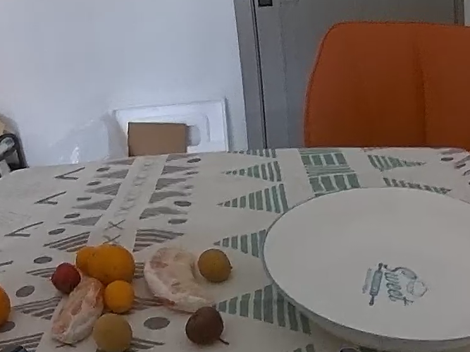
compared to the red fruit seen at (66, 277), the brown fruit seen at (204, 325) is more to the right in this shot.
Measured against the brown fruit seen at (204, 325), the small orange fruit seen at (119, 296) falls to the left in the image.
